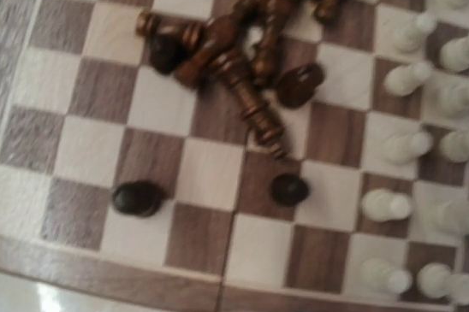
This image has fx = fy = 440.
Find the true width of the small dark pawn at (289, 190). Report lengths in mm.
Best guess: 14 millimeters.
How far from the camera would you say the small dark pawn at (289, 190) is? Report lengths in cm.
It's about 18 centimeters away.
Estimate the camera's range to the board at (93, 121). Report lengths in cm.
The board at (93, 121) sits about 21 centimeters away.
